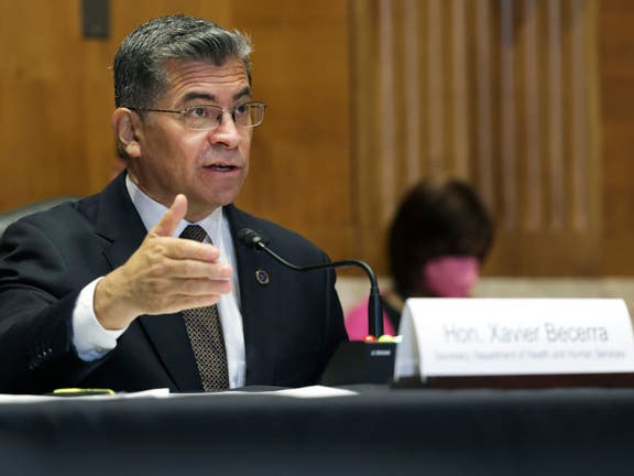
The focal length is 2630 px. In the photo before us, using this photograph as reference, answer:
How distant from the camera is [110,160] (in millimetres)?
9281

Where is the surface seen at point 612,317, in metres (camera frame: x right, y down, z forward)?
(0.41, 0.11, 3.64)

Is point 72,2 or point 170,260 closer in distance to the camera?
point 170,260

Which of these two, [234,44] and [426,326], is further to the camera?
[234,44]

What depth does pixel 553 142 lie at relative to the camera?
1031 centimetres

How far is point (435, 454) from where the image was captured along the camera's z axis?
9.43 ft

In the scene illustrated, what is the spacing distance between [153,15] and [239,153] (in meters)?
4.01

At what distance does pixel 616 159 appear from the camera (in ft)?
34.2

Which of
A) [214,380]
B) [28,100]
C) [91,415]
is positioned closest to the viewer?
[91,415]

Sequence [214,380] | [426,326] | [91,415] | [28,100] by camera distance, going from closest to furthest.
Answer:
[91,415] < [426,326] < [214,380] < [28,100]

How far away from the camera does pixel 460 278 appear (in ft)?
28.3

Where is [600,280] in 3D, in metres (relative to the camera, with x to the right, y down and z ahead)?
(1.10, 0.16, 10.20)

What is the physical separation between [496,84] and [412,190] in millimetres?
1515

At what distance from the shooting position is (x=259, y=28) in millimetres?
9750

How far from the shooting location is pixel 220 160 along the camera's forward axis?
5.47 meters

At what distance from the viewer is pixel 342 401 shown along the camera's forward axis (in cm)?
291

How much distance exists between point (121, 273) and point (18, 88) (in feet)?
16.9

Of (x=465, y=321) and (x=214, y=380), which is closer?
(x=465, y=321)

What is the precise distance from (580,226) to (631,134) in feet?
1.50

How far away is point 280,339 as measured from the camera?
5.38 metres

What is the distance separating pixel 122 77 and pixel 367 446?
2.88 metres

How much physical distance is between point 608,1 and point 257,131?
1638mm

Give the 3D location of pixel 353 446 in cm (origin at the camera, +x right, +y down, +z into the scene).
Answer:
(4, 23, 285)
